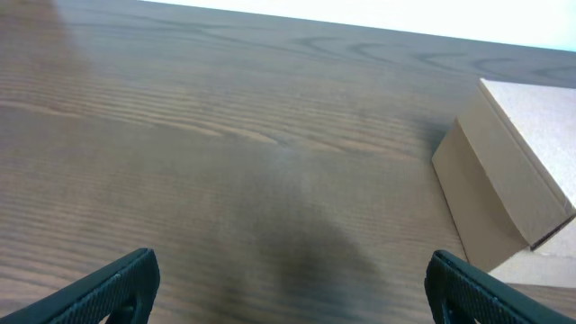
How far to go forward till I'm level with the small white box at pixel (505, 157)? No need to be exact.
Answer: 115 millimeters
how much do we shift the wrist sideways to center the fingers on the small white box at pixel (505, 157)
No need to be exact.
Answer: Right by 152 millimeters
